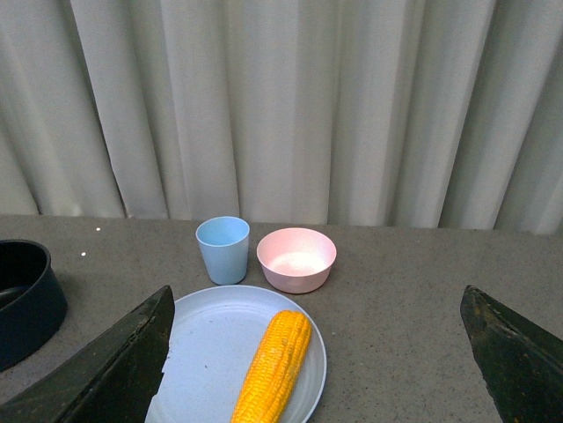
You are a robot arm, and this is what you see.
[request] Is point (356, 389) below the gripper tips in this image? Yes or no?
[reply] Yes.
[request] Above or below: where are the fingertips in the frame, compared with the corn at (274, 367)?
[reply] Above.
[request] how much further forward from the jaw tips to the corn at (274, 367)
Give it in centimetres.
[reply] ~15.1 centimetres.
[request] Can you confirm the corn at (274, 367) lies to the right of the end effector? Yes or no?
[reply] No.
